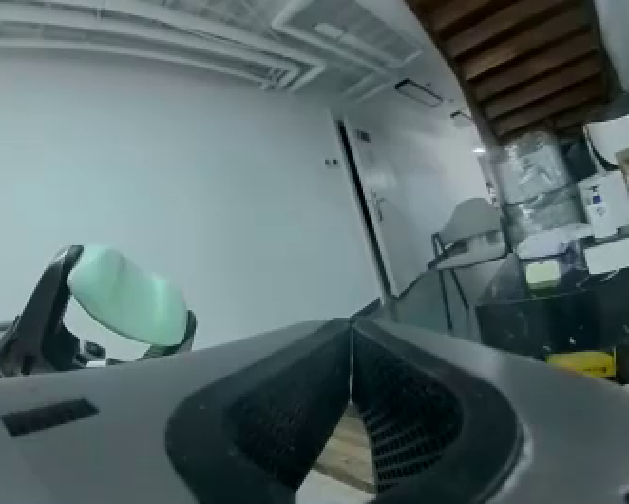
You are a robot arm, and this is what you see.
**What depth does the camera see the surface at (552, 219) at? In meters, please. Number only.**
1.53

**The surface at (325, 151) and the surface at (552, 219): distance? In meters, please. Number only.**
2.04

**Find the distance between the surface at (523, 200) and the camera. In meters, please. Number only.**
1.64

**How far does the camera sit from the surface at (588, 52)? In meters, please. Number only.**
1.33

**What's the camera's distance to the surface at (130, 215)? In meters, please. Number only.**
1.56

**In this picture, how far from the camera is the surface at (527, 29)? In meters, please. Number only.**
1.43

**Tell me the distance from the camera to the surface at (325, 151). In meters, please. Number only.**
2.69

